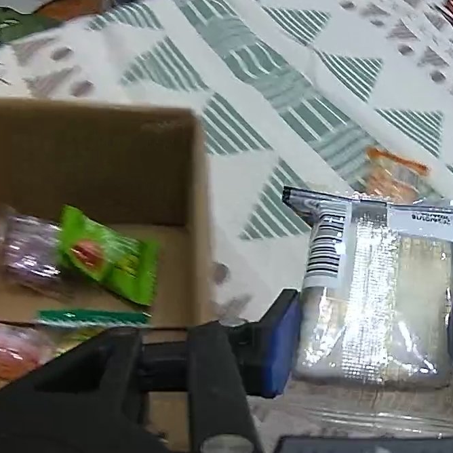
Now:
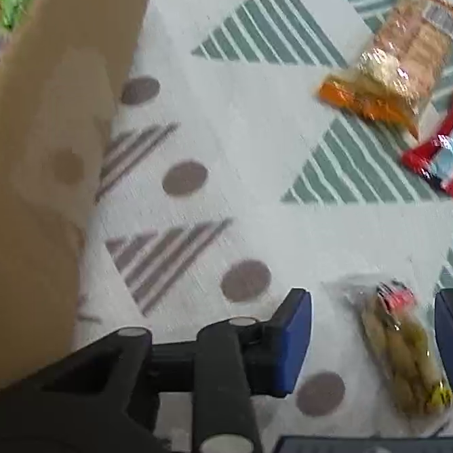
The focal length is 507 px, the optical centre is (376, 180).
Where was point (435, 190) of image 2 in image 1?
hidden
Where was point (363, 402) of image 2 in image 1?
hidden
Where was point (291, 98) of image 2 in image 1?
hidden
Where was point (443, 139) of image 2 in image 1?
hidden
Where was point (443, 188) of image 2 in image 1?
hidden
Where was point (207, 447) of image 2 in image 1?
on the gripper
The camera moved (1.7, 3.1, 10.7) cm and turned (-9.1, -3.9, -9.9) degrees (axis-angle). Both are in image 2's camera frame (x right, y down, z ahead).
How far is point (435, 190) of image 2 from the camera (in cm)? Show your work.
Match in image 1: hidden, so can't triangulate
Depth by eye ~ 22.9 cm
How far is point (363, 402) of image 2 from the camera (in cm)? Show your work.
Match in image 1: hidden, so can't triangulate
Depth by eye ~ 16.3 cm
